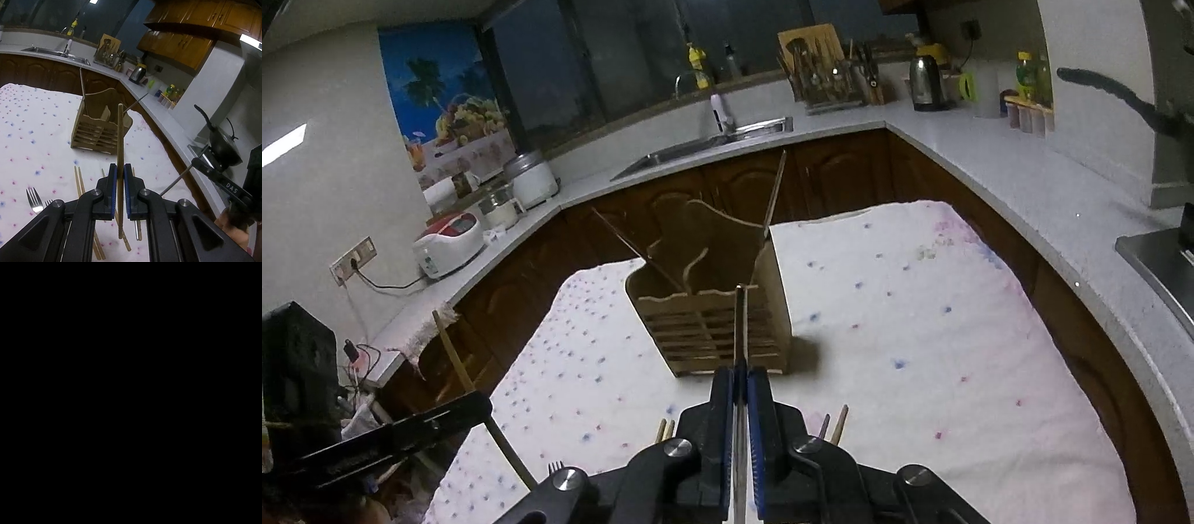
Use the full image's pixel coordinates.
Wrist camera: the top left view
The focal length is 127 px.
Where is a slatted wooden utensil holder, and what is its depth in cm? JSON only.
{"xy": [101, 130], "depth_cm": 34.9}
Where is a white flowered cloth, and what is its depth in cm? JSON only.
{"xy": [15, 138], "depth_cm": 26.9}
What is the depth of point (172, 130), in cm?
75.4
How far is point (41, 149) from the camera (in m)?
0.30
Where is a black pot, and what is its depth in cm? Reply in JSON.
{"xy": [221, 146], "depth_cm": 55.7}
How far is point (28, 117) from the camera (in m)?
0.35
